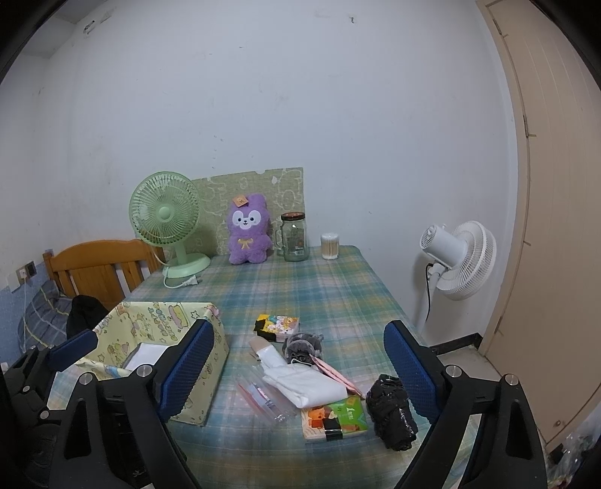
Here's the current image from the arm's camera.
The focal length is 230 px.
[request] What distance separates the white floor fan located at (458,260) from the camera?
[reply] Around 650 millimetres
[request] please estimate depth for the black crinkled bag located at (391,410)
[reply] Around 204 millimetres
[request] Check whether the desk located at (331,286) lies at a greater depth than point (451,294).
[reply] No
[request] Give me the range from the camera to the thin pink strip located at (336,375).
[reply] Around 268 millimetres
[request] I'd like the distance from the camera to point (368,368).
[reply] Around 312 millimetres
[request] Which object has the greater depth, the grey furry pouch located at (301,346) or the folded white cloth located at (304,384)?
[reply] The grey furry pouch
